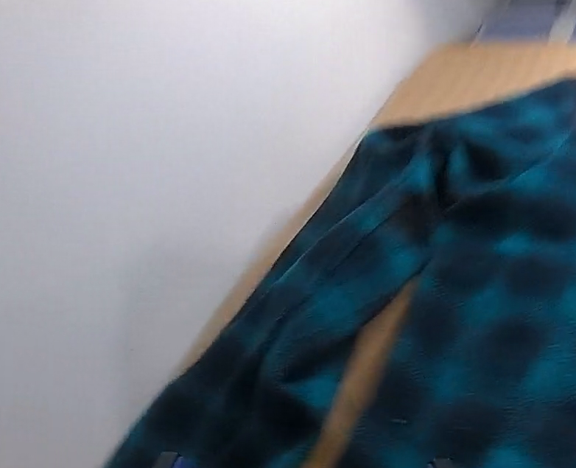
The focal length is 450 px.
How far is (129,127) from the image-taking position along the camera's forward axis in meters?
0.297

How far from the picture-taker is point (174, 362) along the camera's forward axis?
0.339 m

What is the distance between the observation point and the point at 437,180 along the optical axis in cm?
31.6

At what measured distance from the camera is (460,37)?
1.852ft

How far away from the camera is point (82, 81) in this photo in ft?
0.881

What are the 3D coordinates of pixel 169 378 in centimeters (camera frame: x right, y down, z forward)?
(-9.4, 11.0, 33.7)

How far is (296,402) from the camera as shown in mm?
252

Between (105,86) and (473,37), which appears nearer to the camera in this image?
(105,86)

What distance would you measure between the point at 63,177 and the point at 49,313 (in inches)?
3.52

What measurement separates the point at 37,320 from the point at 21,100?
0.471ft

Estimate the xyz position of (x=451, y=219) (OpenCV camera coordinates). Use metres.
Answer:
(0.108, -0.013, 0.293)

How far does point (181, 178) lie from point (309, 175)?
128mm

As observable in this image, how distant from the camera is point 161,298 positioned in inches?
12.96

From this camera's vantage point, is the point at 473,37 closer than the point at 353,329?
No

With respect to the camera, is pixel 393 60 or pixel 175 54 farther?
pixel 393 60

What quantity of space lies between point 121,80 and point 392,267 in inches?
8.57

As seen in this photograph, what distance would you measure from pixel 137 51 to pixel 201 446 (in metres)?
0.272

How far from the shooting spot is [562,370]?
19.9cm

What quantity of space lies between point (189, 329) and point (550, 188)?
287 millimetres

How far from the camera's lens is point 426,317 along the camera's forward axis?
253mm

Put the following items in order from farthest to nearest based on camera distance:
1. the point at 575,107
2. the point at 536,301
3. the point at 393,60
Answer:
the point at 393,60 → the point at 575,107 → the point at 536,301

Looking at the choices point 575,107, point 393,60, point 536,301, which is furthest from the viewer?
point 393,60

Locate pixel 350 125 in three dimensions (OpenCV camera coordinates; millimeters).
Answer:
(60, -109, 441)
